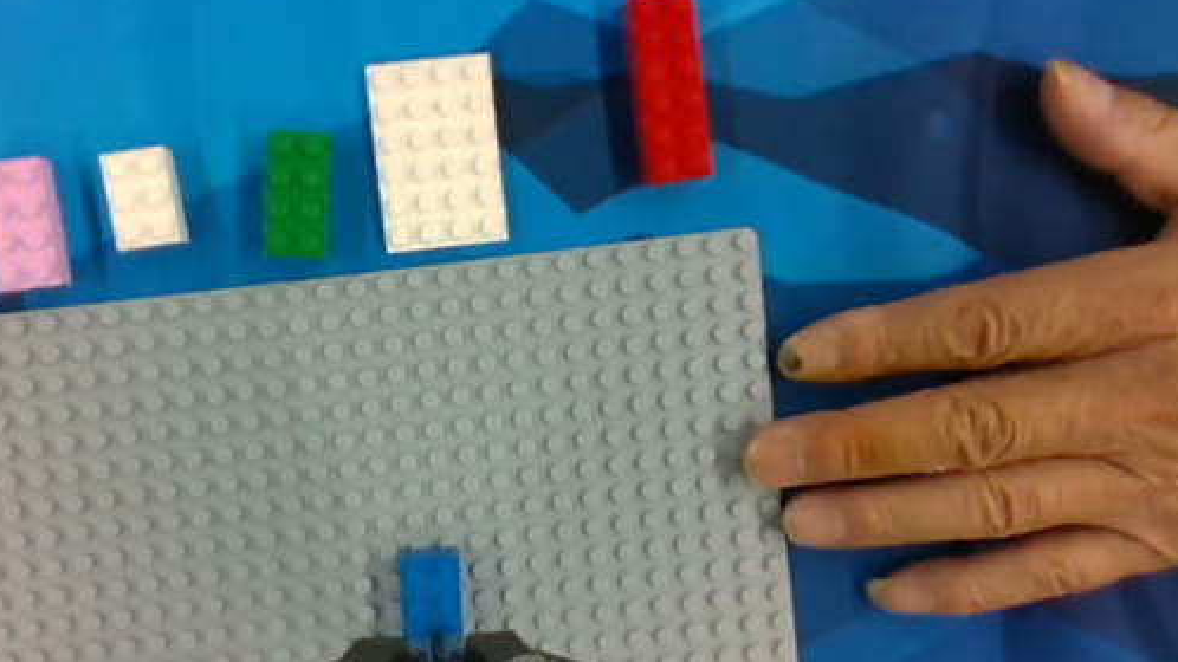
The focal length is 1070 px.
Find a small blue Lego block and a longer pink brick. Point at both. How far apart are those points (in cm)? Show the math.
Small blue Lego block: at (429, 566), depth ~ 27.8 cm
Longer pink brick: at (15, 180), depth ~ 26.9 cm
Offset in the image plane ~ 14.3 cm
Depth offset = 27.8 - 26.9 = 0.9 cm
Total distance = sqrt(offset in the image plane**2 + depth offset**2) = sqrt(14.3**2 + 0.9**2) = 14.3 cm
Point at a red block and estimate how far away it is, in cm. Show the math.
Pixel: (665, 79)
Edge pixels: (633, 90), (701, 81)
Apparent size = sqrt((701 - 633)**2 + (90 - 81)**2) = 69 px
Real size ~ 1.7 cm
Distance from the camera = focal length * real size / apparent size = 1070 * 1.7 / 69 = 26.4 cm
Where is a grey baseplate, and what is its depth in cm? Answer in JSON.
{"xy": [55, 516], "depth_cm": 28.5}
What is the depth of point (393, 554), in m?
0.288
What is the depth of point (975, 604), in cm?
27.8
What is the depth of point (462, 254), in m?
0.284
